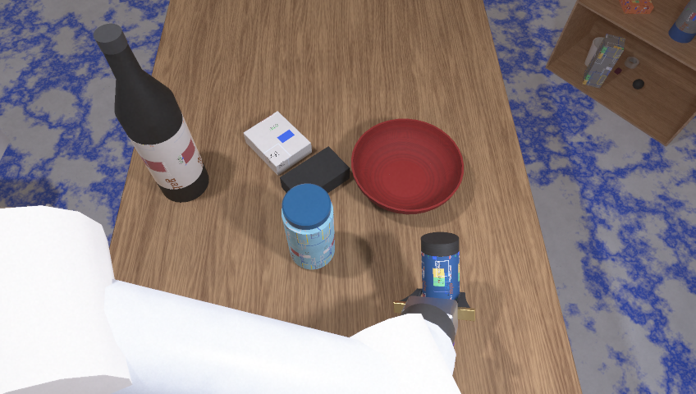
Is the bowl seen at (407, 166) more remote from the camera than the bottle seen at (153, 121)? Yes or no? yes
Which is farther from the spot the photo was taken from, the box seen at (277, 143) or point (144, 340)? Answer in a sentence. Out of the box seen at (277, 143) and point (144, 340), the one further from the camera is the box seen at (277, 143).
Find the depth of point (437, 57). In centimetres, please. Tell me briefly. Point (437, 57) appears at a camera distance of 93.9 cm.
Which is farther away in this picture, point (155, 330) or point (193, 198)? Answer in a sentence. Between point (155, 330) and point (193, 198), the more distant from the lens is point (193, 198).
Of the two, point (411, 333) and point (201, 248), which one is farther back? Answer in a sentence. Measured from the camera, the farther of point (411, 333) and point (201, 248) is point (201, 248).
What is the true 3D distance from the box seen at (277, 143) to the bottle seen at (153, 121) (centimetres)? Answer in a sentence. A straight line from the box seen at (277, 143) to the bottle seen at (153, 121) would be 22.6 cm long.
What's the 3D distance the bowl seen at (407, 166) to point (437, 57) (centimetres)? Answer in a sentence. Measured in 3D, the distance from the bowl seen at (407, 166) to point (437, 57) is 26.6 cm.
